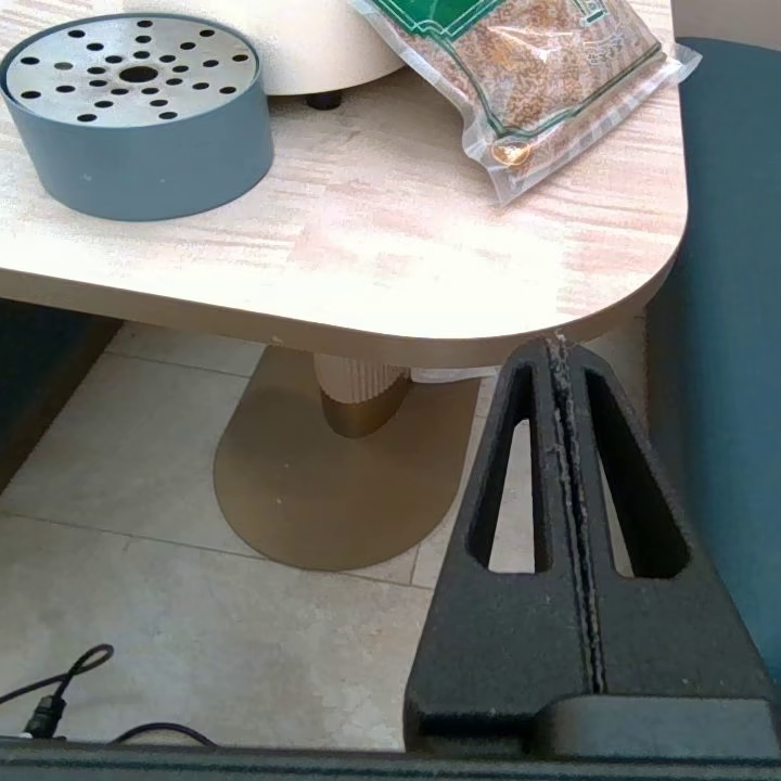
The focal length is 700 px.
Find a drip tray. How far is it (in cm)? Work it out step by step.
Pixel: (137, 109)
Endpoints: (19, 134), (266, 98)
Size in the image = √((266 - 19)² + (134 - 98)²) = 250 px
Physical size ≈ 11.3 cm
Depth = focal length · physical size / size in the image = 700 · 11.3 / 250 = 31.6 cm
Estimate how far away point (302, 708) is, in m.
0.83
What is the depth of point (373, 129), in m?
0.41
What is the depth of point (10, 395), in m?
0.93
